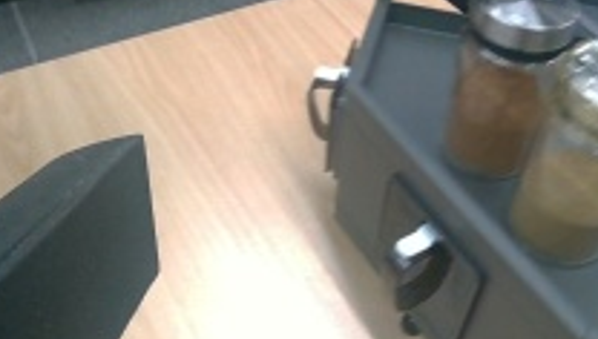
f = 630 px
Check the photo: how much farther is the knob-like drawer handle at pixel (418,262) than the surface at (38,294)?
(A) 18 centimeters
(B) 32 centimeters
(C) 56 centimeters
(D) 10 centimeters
(B)
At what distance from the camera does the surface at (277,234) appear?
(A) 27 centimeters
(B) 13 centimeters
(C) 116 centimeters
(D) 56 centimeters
(D)
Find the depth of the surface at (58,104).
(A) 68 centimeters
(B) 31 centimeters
(A)
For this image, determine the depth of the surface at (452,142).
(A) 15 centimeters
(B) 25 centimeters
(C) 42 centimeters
(C)
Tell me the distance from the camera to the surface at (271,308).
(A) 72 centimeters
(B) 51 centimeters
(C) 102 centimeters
(B)
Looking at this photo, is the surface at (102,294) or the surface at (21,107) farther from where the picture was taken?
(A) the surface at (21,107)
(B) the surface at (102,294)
(A)
